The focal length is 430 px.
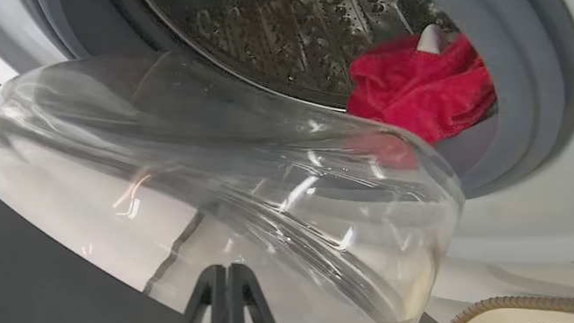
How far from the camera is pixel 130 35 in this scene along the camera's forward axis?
360 millimetres

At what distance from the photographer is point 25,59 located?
36.2 cm

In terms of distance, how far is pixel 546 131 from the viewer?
232 millimetres

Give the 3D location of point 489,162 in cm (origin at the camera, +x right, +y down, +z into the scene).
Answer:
(12.1, 0.2, 28.7)

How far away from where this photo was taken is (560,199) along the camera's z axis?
29.0 cm

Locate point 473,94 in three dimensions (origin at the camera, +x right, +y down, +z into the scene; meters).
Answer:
(0.120, -0.042, 0.318)

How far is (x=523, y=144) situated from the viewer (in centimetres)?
25.1

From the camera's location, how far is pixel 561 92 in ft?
0.670

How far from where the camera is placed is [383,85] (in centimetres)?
39.7

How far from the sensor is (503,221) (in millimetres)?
350

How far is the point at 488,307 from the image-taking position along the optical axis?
17.64 inches

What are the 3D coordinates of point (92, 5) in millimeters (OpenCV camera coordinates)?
(-139, -111, 308)
